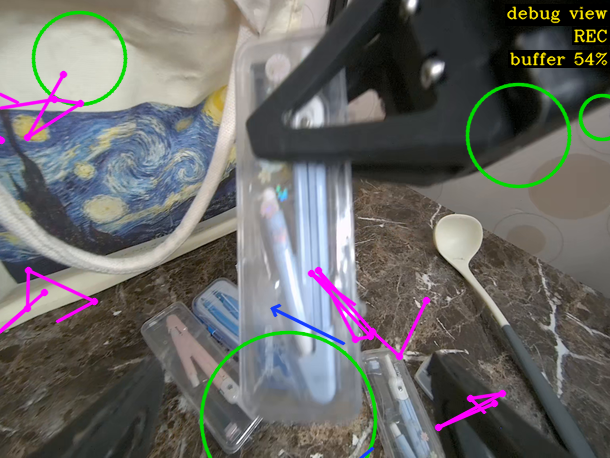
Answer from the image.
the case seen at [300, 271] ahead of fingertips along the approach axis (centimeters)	1.7
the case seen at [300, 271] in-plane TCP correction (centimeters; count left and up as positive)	-0.2, +2.8
